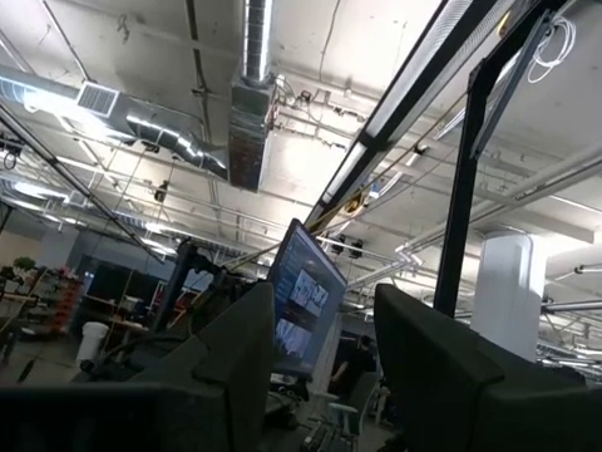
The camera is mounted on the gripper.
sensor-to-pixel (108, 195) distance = 17.1 feet
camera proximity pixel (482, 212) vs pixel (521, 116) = Pixel (521, 116)
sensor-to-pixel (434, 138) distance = 9.1 feet
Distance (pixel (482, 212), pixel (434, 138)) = 2.9 feet
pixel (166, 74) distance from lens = 9.7 feet
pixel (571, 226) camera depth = 11.1 feet
